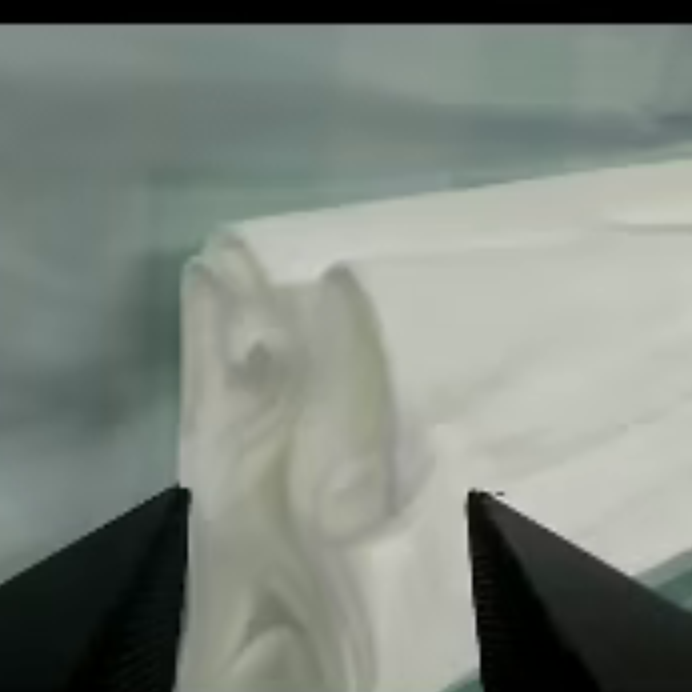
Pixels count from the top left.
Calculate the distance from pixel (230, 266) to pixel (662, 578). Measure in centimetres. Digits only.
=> 25.2
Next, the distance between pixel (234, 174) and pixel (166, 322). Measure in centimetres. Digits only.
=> 2.9
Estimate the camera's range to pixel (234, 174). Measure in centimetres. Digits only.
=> 17.3
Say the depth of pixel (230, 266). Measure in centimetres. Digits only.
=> 18.2
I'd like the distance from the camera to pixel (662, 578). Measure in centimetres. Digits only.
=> 36.3
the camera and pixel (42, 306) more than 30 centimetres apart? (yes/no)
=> no
